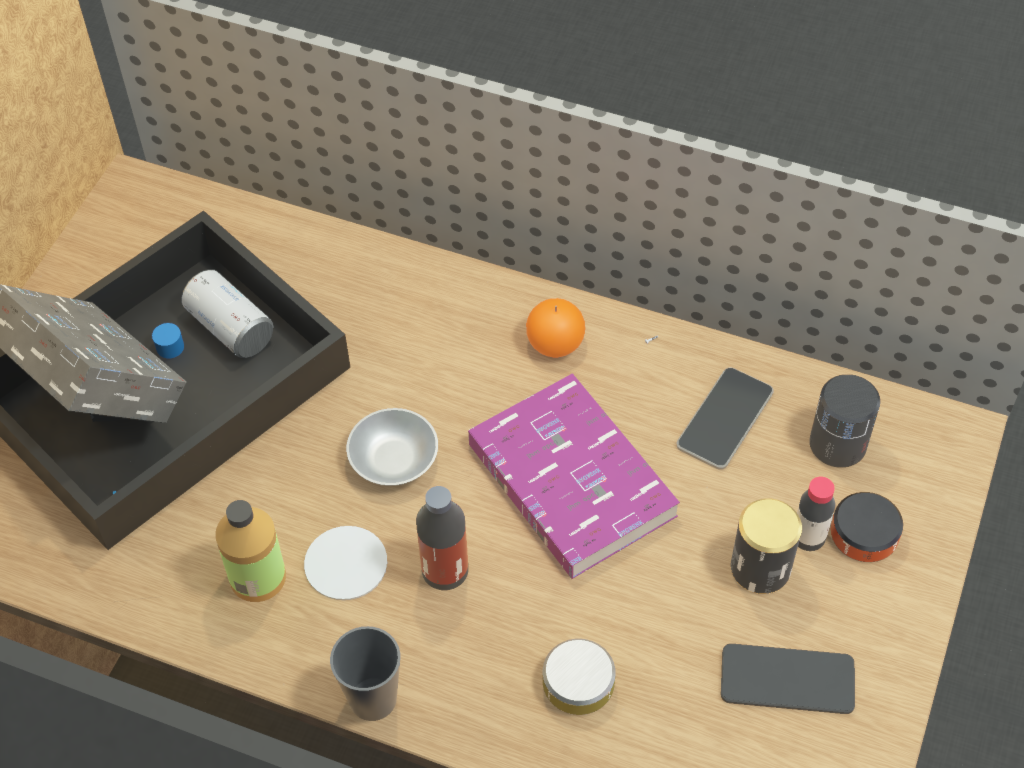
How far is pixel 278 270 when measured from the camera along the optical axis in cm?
231.9

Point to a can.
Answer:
[227, 313]

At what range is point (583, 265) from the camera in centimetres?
238.2

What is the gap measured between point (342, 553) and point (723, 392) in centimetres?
54.3

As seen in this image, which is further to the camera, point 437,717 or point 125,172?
point 125,172

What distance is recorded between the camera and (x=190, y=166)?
2553 mm

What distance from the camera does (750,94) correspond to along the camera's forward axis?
380.8 cm

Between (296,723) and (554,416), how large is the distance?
42.12 inches

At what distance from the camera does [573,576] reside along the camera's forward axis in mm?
2033

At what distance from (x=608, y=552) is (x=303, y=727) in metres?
1.085

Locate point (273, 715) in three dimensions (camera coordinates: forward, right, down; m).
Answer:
(2.940, -0.424, 0.589)

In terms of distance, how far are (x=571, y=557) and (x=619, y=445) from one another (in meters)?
0.174

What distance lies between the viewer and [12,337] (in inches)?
79.89

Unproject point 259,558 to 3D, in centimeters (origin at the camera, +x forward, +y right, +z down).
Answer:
(194.0, -29.6, 20.5)

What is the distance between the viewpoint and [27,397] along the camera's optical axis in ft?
7.202

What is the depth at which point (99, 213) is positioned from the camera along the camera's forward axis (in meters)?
2.384

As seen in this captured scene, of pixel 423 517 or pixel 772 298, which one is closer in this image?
pixel 423 517

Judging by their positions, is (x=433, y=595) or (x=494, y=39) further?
(x=494, y=39)
